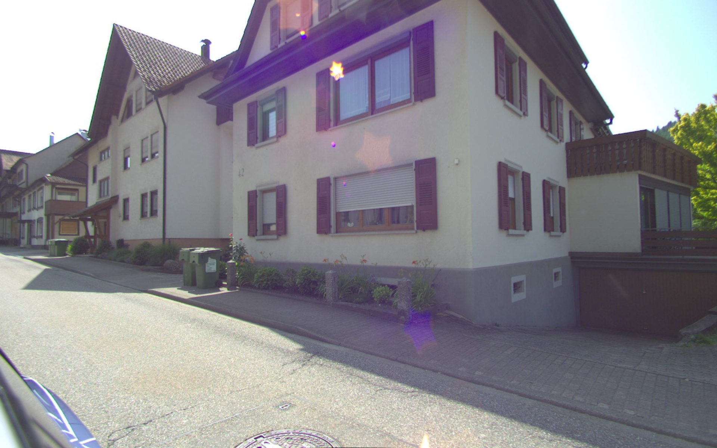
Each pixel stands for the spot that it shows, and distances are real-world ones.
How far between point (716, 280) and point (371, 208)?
34.0 feet

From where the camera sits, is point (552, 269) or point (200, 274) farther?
point (552, 269)

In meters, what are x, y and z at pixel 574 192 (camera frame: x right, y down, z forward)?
(7.79, -1.04, 13.12)

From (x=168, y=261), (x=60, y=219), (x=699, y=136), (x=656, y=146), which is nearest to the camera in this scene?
(x=656, y=146)

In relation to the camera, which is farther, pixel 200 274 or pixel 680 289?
pixel 680 289

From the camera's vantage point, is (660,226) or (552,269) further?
(660,226)

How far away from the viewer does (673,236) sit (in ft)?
37.6

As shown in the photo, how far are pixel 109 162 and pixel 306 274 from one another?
1974cm

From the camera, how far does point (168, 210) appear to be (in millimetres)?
17266

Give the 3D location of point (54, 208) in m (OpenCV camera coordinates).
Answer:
(-24.21, -1.11, 30.21)

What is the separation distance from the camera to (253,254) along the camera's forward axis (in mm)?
12359

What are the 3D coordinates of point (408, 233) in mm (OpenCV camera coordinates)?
(1231, 224, 8271)

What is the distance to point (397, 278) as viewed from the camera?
835 centimetres

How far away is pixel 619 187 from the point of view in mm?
12265

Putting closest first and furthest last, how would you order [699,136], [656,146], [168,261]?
[656,146] → [168,261] → [699,136]

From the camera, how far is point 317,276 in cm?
861

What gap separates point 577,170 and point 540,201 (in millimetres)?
3772

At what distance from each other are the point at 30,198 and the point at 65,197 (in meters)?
7.61

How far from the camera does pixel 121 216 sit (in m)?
21.6

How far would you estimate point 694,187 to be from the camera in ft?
51.6

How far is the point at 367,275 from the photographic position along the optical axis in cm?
879

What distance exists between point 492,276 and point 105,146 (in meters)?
24.6

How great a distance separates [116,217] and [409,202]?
68.1 ft
